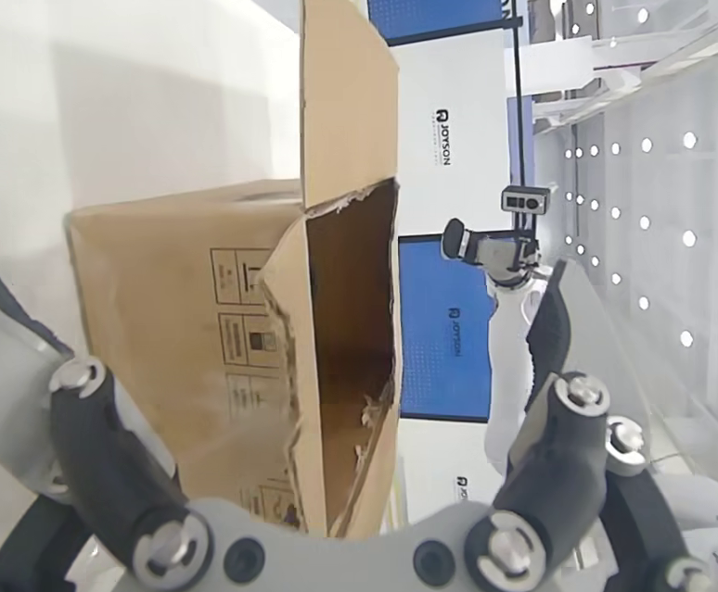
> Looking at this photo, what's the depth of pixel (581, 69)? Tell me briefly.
Pixel (581, 69) lies at roughly 193.2 inches from the camera.
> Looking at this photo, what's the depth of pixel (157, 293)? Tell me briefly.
Pixel (157, 293) lies at roughly 10.2 inches from the camera.
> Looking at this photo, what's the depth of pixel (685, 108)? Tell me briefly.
Pixel (685, 108) lies at roughly 209.9 inches from the camera.
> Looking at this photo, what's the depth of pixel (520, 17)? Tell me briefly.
Pixel (520, 17) lies at roughly 107.0 inches from the camera.
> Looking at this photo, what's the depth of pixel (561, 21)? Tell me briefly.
Pixel (561, 21) lies at roughly 238.6 inches from the camera.
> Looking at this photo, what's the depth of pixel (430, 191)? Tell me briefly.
Pixel (430, 191) lies at roughly 124.1 inches from the camera.
